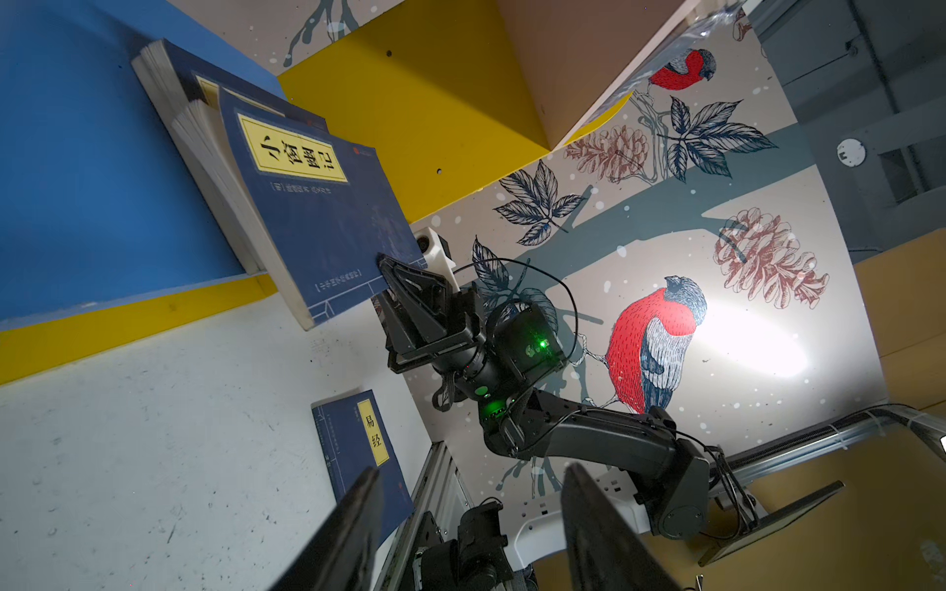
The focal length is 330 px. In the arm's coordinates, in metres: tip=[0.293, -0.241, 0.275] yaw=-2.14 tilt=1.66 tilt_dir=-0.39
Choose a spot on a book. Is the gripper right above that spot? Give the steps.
Book: pixel (303, 187)
Where the gripper would land: below the image
Gap right in the image ≈ -0.118 m
Gap up in the image ≈ 0.153 m
Image right, in the arm's axes = (cos(yaw), sin(yaw)) = (cos(-2.14), sin(-2.14)) = (-0.539, -0.842)
Image up, in the arm's axes = (-sin(yaw), cos(yaw)) = (0.842, -0.539)
Move = gap right · image right + gap up · image up = -0.118 · (-0.539, -0.842) + 0.153 · (0.842, -0.539) = (0.192, 0.017) m
Target = tip + move = (0.293, -0.241) + (0.192, 0.017) = (0.485, -0.224) m
Distance to move = √(0.192² + 0.017²) = 0.193 m
Lined up (within 0.02 m)? 0.193 ≥ 0.02, so no
